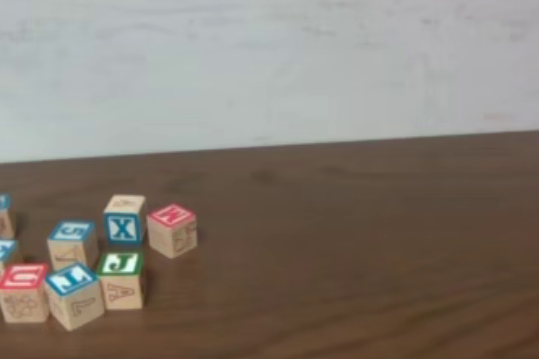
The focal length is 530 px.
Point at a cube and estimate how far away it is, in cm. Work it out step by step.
Location: (20, 288)
Opposite edges: (21, 263), (23, 322)
Apparent size = √((23 − 21)² + (322 − 263)²) = 59 px
True size ≈ 4.1 cm
Depth = focal length × true size ÷ apparent size = 530 × 4.1 ÷ 59 = 36.8 cm
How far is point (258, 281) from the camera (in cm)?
39.8
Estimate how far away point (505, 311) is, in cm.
35.3
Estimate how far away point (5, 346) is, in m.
0.35
